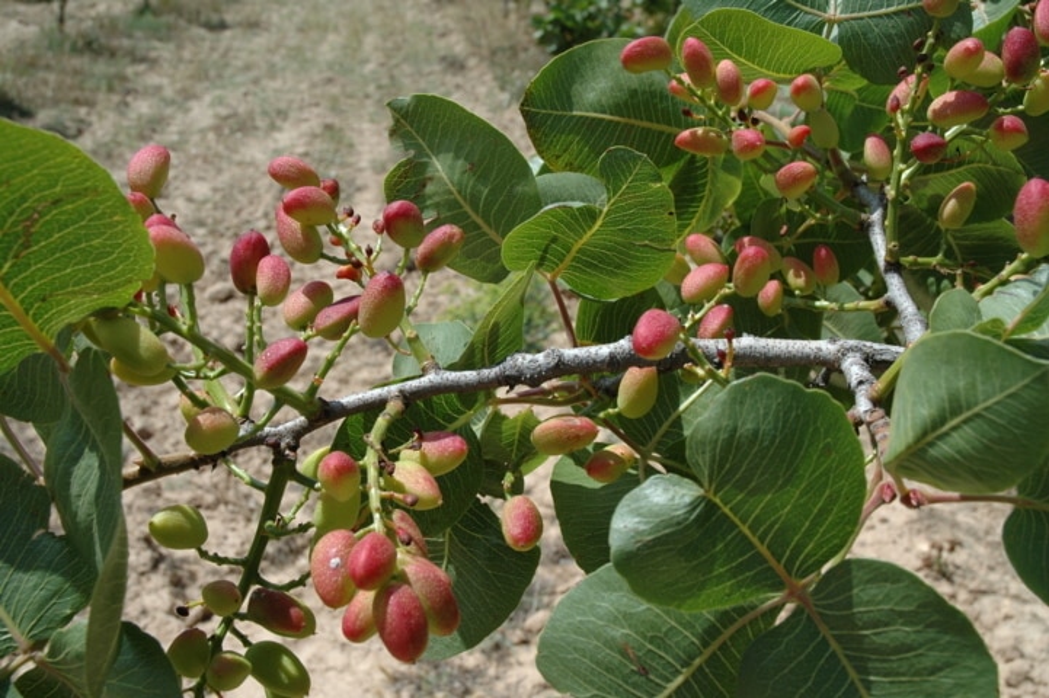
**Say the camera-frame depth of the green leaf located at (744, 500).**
Approximately 33.7 cm.

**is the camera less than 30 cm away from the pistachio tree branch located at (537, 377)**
nope

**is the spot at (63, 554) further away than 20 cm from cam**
yep

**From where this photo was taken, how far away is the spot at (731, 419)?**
About 32.8 cm.

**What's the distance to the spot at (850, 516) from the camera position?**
Its depth is about 33.6 cm.

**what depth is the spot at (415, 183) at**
The camera is 46.0 cm from the spot at (415, 183).

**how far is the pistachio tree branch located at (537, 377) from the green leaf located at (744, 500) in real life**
That's roughly 9.0 cm.

